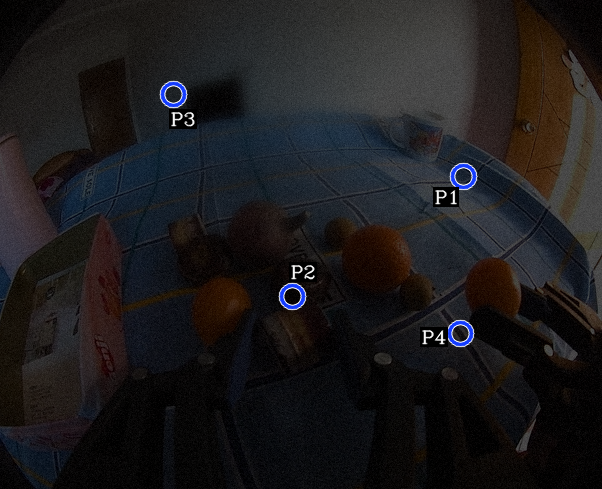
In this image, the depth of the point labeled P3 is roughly 1878 mm.
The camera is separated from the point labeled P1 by 329 mm.
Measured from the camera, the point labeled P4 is 123 mm away.
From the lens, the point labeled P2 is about 133 mm away.
